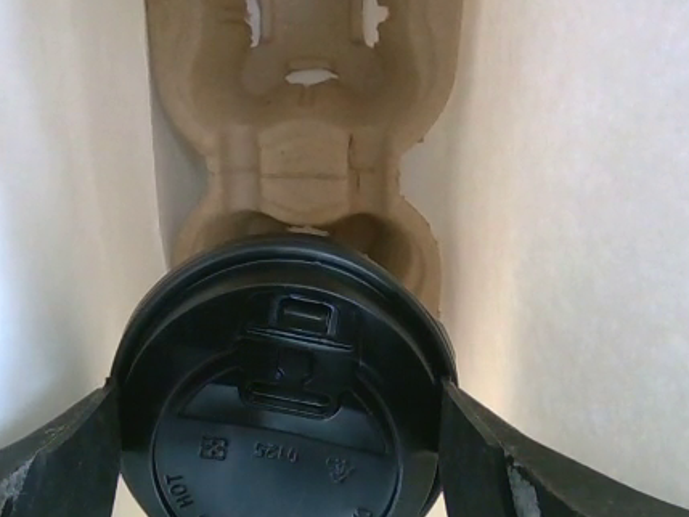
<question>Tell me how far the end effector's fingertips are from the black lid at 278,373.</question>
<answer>Roughly 0.9 cm.</answer>
